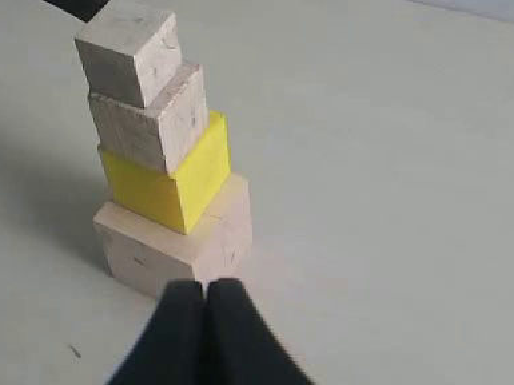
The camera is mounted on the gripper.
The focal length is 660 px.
The real width of the small wood cube at (128,47) is roughly 59 mm.
In this image, the depth of the yellow cube at (174,201) is roughly 410 mm.
Seen from the camera, the small wood cube at (128,47) lies at a depth of 336 mm.
The straight-line distance between the yellow cube at (174,201) and the small wood cube at (128,47) is 114 mm.
